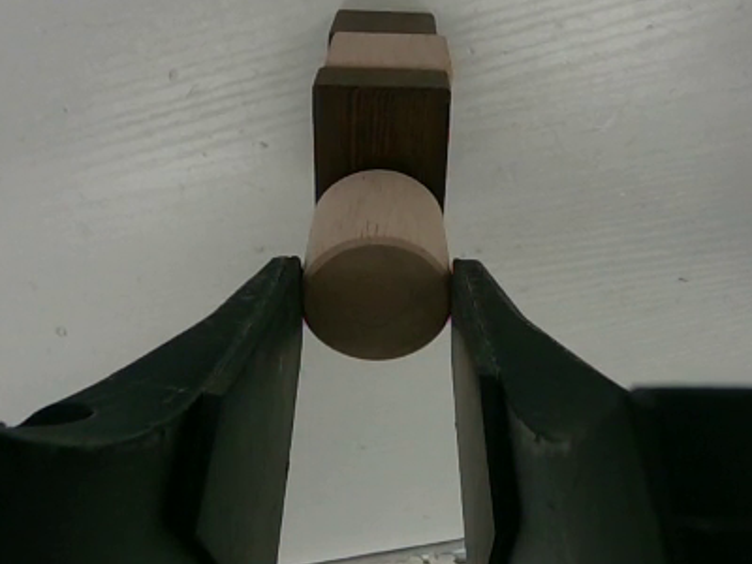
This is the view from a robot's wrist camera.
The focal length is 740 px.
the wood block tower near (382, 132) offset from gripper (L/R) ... right 0.002 metres
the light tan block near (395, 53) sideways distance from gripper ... right 0.005 metres
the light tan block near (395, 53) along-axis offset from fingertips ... 0.062 metres
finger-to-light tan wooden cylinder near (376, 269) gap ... 0.014 metres
